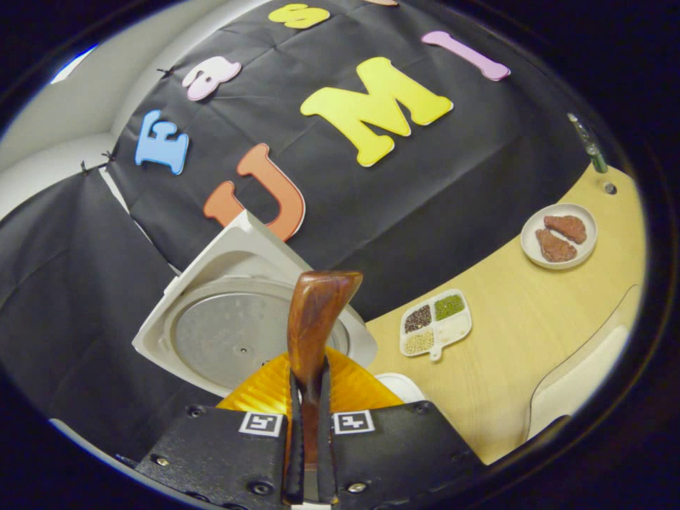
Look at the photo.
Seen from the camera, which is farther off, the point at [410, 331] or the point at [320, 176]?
Probably the point at [320, 176].
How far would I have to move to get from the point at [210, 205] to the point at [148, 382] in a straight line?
72.2 cm
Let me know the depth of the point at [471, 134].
46.4 cm from the camera.
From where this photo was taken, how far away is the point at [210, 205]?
Around 58.8 cm.
